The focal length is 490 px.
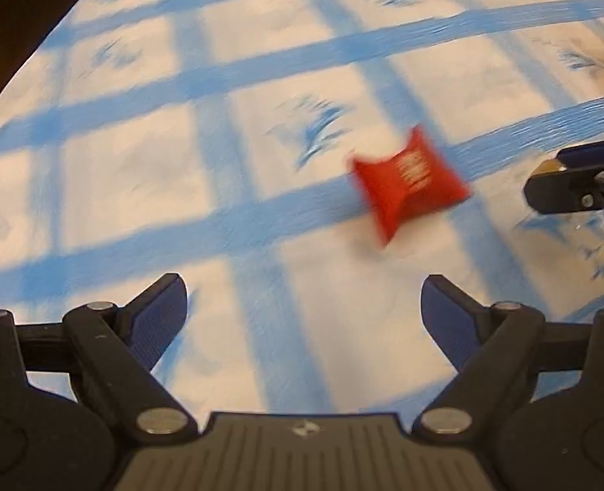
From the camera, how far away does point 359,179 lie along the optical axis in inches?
8.84

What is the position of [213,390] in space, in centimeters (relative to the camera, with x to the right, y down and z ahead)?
(-3.9, 6.5, 20.7)

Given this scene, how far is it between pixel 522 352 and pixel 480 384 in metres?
0.014

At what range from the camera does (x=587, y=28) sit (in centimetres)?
33.4

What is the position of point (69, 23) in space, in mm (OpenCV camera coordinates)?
(-208, -188, 359)

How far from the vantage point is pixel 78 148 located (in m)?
0.283

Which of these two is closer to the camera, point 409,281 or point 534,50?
point 409,281

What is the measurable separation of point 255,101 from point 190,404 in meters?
0.187

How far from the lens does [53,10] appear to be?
1.711 metres

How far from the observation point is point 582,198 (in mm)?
173

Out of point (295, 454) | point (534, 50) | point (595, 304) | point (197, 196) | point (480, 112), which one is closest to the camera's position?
point (295, 454)

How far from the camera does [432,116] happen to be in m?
0.284

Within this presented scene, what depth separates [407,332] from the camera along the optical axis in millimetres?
218

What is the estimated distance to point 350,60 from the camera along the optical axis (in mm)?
315

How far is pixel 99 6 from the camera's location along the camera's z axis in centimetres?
36.9

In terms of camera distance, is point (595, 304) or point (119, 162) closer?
point (595, 304)

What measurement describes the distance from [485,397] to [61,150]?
0.294 metres

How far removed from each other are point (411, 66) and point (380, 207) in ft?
0.460

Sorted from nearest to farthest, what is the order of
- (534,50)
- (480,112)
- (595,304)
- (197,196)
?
(595,304) < (197,196) < (480,112) < (534,50)

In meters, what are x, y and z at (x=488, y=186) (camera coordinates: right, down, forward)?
(0.104, -0.031, 0.256)

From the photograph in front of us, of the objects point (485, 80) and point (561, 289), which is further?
point (485, 80)

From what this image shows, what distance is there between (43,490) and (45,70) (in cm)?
36.7

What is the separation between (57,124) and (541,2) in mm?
411
